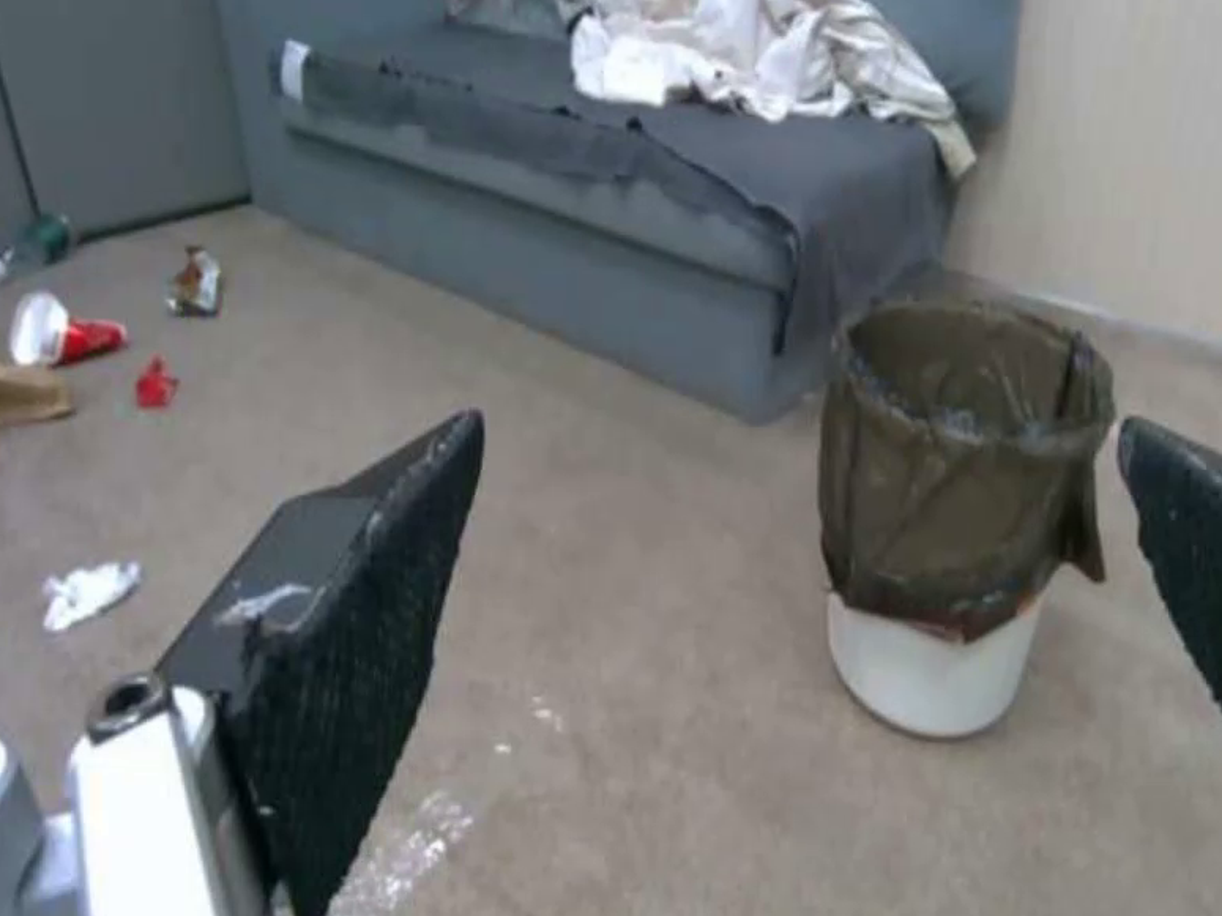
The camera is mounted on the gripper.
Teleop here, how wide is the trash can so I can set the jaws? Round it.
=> 0.24 m
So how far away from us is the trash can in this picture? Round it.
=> 0.62 m
